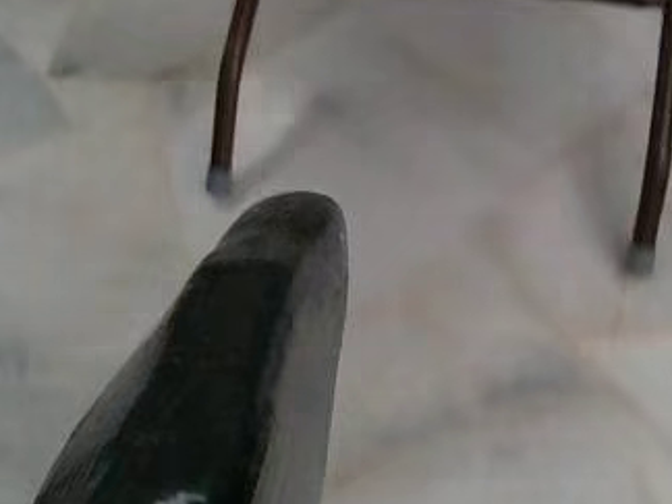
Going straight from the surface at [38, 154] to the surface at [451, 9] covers 46 cm.
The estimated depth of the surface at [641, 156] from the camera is 79 cm.
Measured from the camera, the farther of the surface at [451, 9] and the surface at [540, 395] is the surface at [451, 9].
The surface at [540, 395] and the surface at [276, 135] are 37 cm apart.
